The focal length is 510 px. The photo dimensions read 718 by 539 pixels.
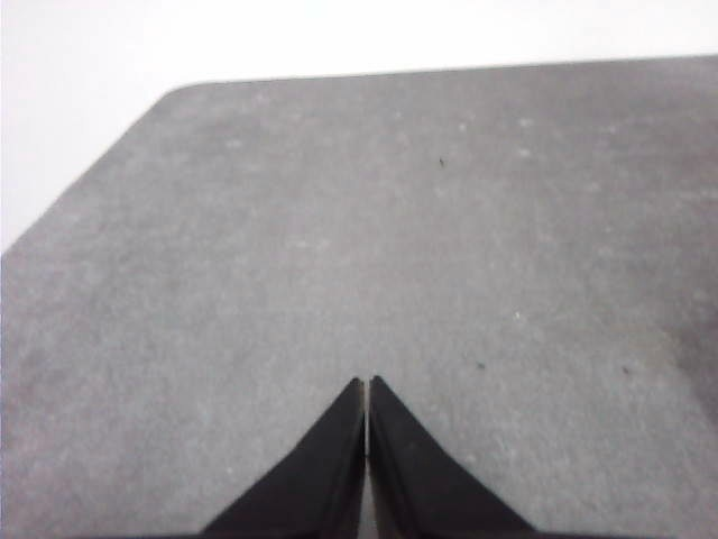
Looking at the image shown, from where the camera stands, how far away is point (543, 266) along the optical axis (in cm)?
34.0

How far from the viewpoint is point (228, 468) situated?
23.5 centimetres

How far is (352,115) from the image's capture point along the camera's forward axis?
0.58 m

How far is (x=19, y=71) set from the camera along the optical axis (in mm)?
679

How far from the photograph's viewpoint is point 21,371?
11.54 inches

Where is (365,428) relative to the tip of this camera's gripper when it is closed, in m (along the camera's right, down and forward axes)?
(-0.001, 0.003, -0.017)

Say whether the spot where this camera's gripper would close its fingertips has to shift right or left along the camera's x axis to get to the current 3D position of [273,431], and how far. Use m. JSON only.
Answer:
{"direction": "left", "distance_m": 0.047}

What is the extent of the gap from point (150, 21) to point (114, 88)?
0.11 meters

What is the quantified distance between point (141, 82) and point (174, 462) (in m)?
0.61

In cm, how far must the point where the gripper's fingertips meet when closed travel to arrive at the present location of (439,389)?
14.8

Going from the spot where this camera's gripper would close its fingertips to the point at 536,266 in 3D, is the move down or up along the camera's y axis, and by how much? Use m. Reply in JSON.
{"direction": "up", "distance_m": 0.032}

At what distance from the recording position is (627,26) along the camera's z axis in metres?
0.66

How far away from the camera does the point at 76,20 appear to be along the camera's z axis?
64.8cm

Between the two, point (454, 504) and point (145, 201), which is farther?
point (145, 201)

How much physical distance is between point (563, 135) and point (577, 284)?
23.8 cm

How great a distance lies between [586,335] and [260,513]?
0.26m

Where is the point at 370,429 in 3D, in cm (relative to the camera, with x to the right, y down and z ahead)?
(0.1, 3.3, 10.6)

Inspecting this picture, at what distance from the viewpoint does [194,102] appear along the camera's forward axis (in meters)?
0.66

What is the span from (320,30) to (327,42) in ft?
0.05

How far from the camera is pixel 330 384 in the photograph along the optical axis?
0.889 feet

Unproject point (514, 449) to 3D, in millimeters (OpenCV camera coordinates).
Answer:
(67, 82, 233)

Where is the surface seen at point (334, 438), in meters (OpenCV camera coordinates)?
(-0.006, 0.030, 0.092)

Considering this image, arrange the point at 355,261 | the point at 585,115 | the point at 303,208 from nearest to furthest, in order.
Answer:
the point at 355,261
the point at 303,208
the point at 585,115

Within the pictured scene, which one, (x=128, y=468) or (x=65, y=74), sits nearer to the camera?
(x=128, y=468)

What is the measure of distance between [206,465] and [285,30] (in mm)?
584

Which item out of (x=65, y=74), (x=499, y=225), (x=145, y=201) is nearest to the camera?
(x=499, y=225)

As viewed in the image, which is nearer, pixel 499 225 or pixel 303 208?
pixel 499 225
